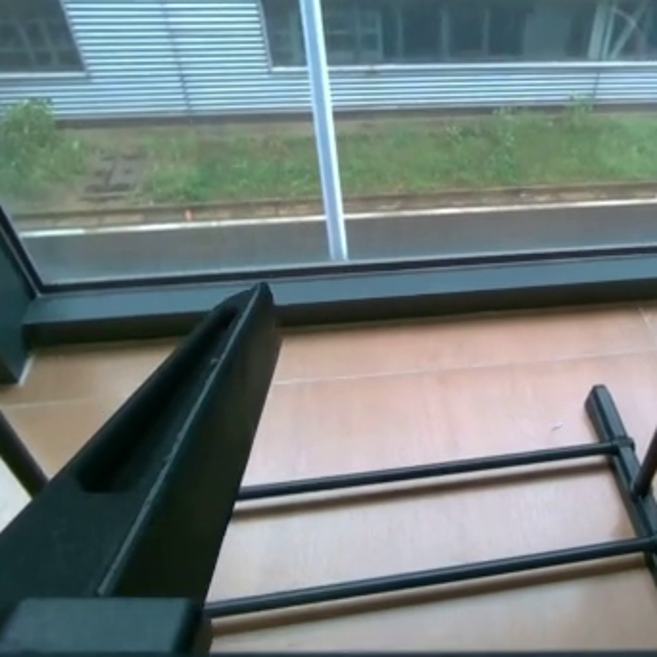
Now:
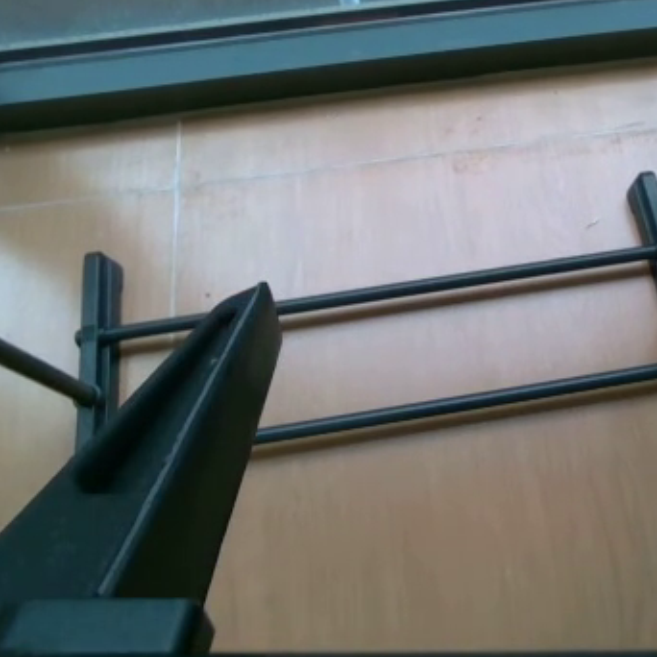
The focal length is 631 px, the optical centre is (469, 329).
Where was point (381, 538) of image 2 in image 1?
out of view
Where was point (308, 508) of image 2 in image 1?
out of view
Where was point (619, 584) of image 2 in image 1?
out of view
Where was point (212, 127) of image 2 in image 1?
hidden
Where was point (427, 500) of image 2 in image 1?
out of view
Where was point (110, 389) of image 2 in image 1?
hidden
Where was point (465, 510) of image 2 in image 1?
out of view
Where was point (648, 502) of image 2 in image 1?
out of view
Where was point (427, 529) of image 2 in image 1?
out of view
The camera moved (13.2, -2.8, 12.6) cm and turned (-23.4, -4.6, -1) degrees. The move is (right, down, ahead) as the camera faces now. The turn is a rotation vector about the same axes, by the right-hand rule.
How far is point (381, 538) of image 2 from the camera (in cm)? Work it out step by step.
Same point in image 1: out of view, so can't triangulate
Estimated depth ≈ 64.5 cm
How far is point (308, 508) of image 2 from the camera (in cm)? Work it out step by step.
Same point in image 1: out of view, so can't triangulate
Estimated depth ≈ 65.7 cm
